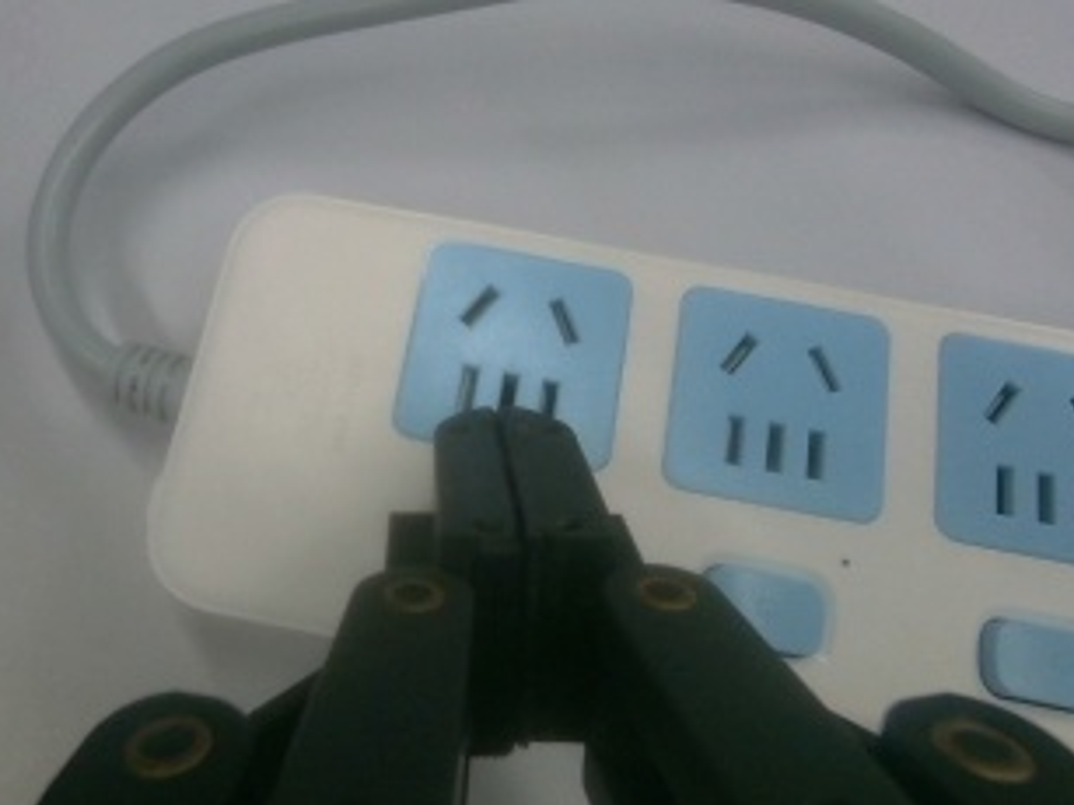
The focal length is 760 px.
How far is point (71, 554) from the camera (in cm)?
14.3
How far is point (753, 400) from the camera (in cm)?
12.1
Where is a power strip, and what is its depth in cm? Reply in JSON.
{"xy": [879, 456], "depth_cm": 11.9}
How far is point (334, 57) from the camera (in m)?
0.172
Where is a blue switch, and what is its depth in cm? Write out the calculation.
Position in the image: (1051, 663)
Opposite edges: (1042, 702), (1058, 623)
Span in the image = √((1058 − 1042)² + (702 − 623)²) = 81 px
Real span ≈ 1.2 cm
Depth = focal length × real span ÷ span in the image = 760 × 1.2 ÷ 81 = 11.3 cm
